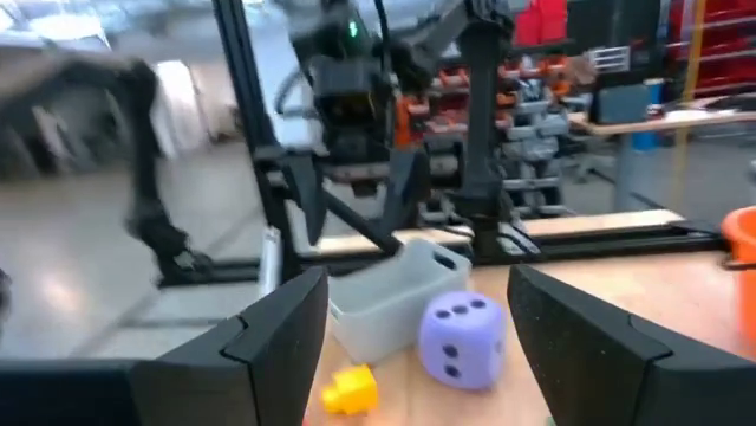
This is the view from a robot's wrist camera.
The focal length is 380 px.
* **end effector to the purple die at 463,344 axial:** 8.9 in
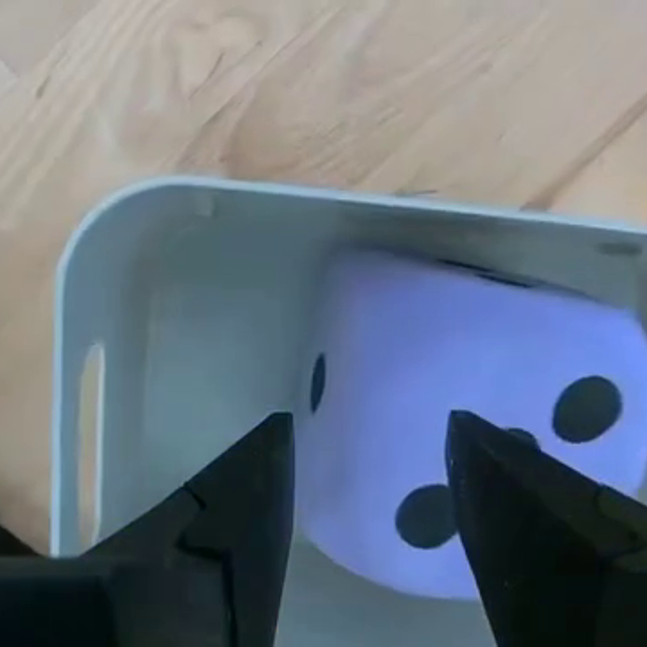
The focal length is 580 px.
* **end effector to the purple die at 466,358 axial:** 0.7 in
